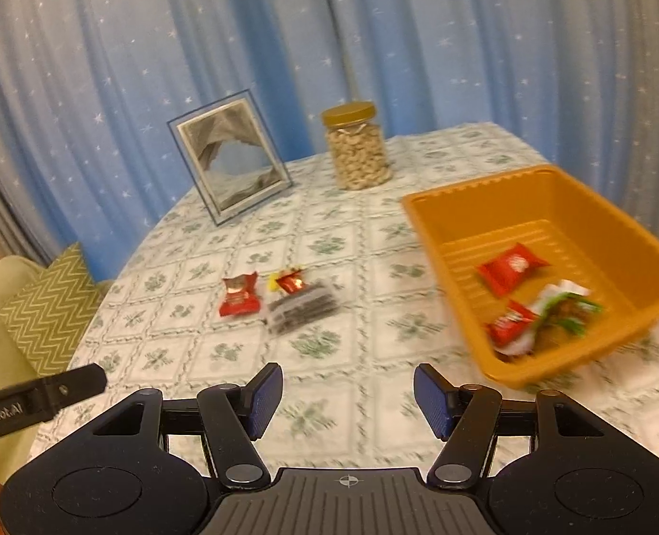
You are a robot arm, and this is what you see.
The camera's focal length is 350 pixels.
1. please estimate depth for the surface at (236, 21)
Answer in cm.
71.1 cm
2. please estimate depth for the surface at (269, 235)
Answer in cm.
55.4 cm
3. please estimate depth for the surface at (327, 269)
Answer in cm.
44.1 cm
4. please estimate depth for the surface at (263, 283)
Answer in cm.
45.7 cm
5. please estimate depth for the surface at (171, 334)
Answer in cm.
42.4 cm
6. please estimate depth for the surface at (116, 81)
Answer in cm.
77.8 cm
